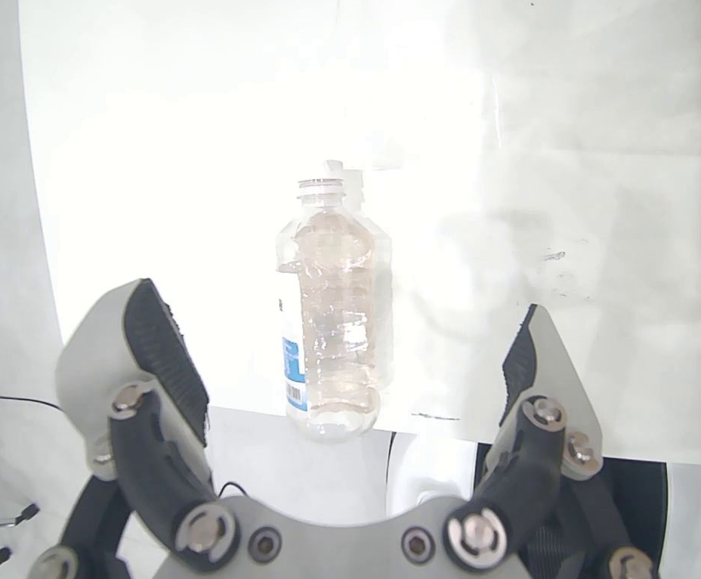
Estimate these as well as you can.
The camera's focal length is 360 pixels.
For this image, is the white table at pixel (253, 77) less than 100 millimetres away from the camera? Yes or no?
no

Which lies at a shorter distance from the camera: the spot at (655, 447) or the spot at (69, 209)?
Looks like the spot at (655, 447).

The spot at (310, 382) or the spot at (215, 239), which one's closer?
I'd say the spot at (310, 382).

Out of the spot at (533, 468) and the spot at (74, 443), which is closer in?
Closer: the spot at (533, 468)

